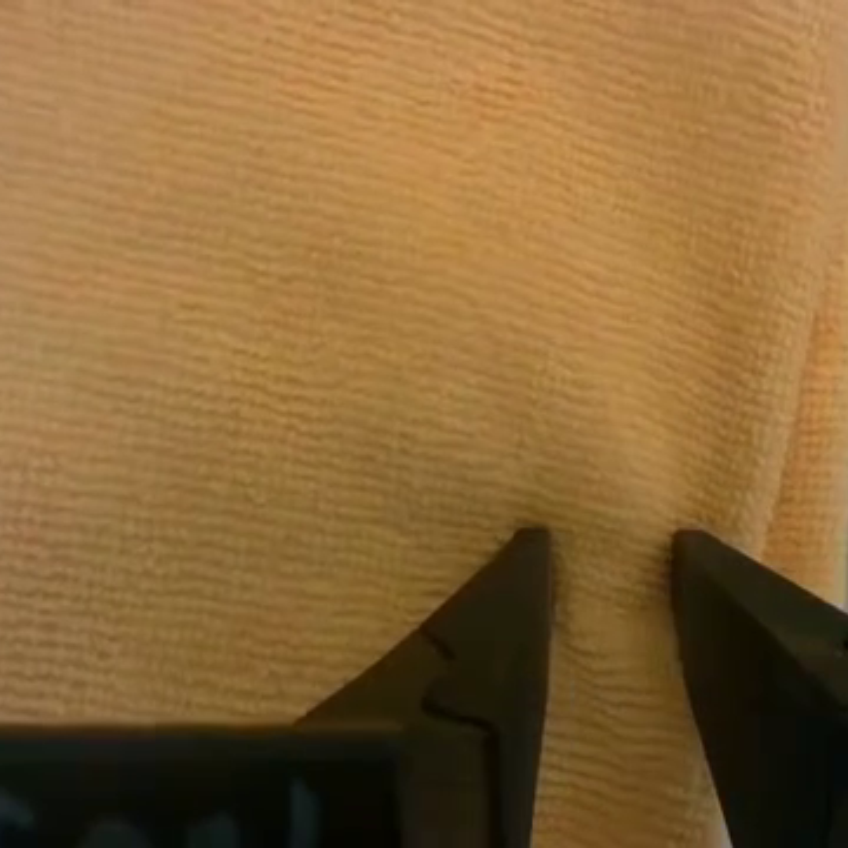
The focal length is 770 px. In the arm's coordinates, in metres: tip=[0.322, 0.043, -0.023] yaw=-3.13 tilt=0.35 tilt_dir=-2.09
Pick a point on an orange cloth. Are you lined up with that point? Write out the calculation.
Orange cloth: pixel (293, 290)
Going straight down, the gripper lands at: (608, 557)
Gap right in the picture: about -0.043 m
Gap up in the picture: about 0.036 m
Picture right, in the arm's axes = (cos(yaw), sin(yaw)) = (cos(-3.13), sin(-3.13)) = (-1.000, -0.012)
Picture up, in the arm's axes = (-sin(yaw), cos(yaw)) = (0.012, -1.000)
Move = gap right * picture right + gap up * picture up = -0.043 * (-1.000, -0.012) + 0.036 * (0.012, -1.000) = (0.043, -0.035) m
Goal = tip + move = (0.322, 0.043) + (0.043, -0.035) = (0.365, 0.008) m
Distance to move = sqrt(0.043^2 + (-0.035)^2) = 0.055 m
Lined up (within 0.02 m)? 0.055 >= 0.02, so no
